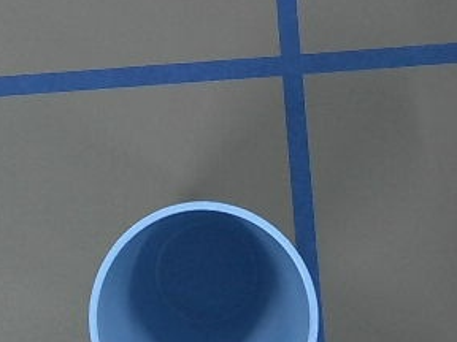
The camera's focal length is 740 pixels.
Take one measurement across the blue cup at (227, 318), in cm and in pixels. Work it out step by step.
Actual size: about 7.9 cm
Opposite edges: (89, 318), (318, 318)
Size in the image = 318 - 89 = 229 px
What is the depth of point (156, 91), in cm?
36.7
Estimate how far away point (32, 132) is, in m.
0.367
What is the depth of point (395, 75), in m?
0.364
